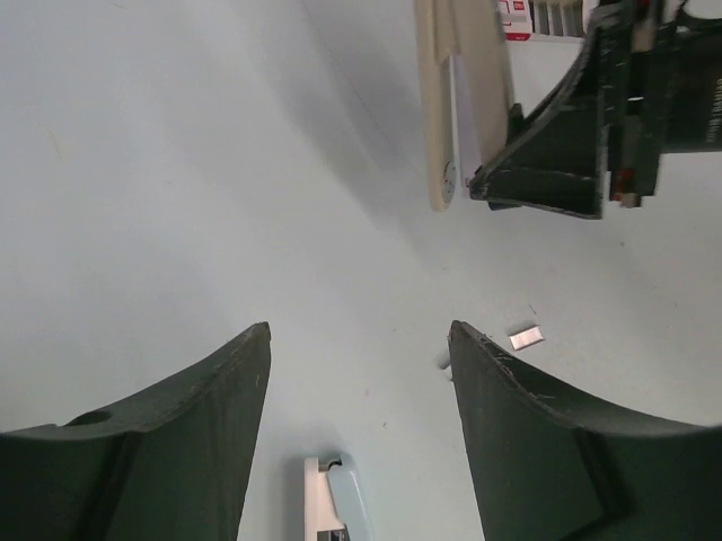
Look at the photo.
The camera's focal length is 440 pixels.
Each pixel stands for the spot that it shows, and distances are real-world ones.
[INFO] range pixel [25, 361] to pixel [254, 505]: 7.4 in
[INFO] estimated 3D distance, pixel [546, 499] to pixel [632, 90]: 7.5 in
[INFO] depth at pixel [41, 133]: 13.0 in
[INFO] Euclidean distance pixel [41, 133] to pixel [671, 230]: 20.7 in
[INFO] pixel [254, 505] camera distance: 12.2 in
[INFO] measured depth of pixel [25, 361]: 12.0 in
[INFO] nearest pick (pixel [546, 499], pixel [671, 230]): Pixel [546, 499]
